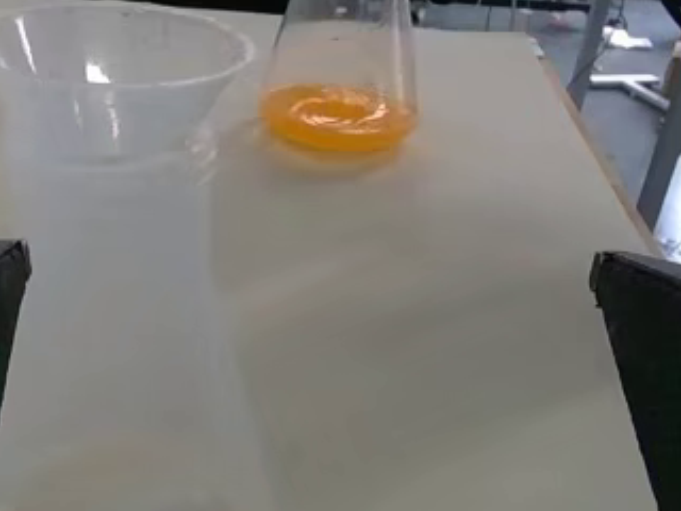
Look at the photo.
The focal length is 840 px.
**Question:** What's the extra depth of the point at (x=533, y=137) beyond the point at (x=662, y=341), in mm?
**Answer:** 416

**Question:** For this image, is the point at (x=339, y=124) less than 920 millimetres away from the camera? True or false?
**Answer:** True

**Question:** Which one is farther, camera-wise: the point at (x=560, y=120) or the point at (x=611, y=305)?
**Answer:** point at (x=560, y=120)

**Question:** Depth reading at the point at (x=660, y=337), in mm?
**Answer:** 88

